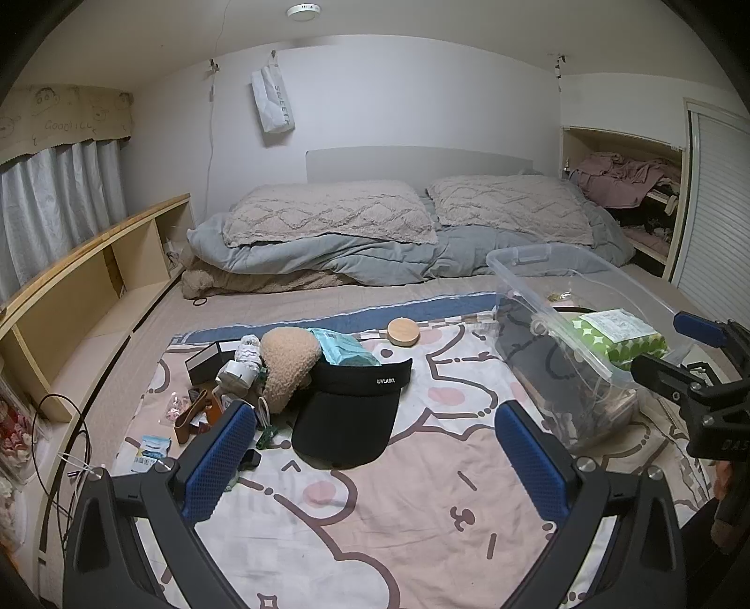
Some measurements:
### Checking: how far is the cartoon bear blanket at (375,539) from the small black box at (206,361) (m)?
Roughly 0.382m.

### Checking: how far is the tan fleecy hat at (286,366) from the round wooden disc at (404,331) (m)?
Roughly 0.273m.

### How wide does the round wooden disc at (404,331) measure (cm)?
I'd say 6.9cm.

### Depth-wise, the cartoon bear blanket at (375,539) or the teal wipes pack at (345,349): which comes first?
The cartoon bear blanket sits closer.

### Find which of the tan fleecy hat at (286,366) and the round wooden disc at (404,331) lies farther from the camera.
The round wooden disc, by depth.

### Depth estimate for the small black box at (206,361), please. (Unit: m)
Depth: 0.434m.

